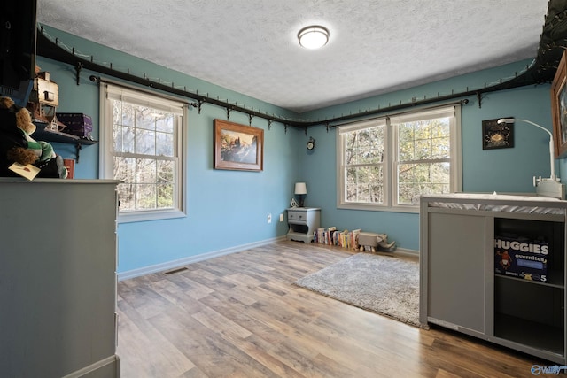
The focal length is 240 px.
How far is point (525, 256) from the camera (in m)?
1.51
